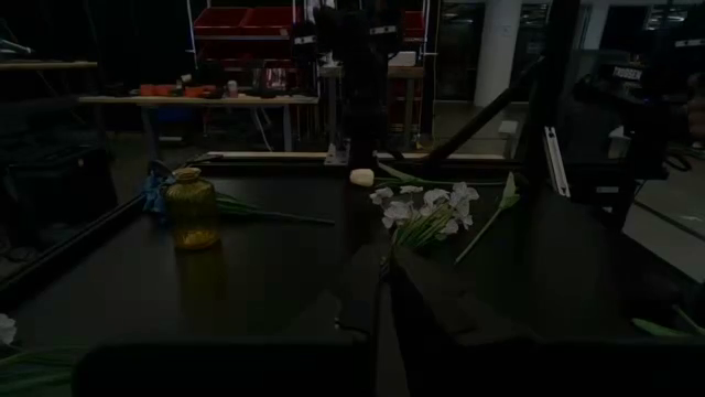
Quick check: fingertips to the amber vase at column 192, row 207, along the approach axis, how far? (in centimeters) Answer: 31.6
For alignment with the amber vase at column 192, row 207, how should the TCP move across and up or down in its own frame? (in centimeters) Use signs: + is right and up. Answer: [-21.4, -10.3]
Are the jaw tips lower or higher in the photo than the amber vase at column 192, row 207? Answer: lower
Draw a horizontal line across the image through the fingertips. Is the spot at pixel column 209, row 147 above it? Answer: yes
